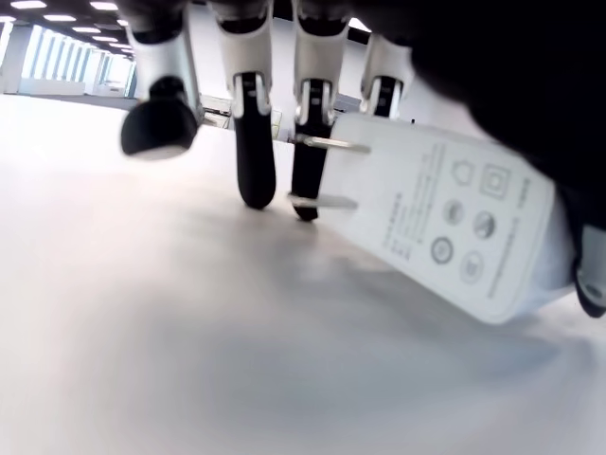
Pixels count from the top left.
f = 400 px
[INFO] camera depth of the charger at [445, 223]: 7.5cm
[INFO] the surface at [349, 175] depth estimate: 9.5cm
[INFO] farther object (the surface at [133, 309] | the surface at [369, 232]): the surface at [369, 232]
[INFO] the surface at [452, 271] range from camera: 7.3cm
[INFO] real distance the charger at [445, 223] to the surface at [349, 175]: 2.9cm
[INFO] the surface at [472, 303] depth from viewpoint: 6.9cm
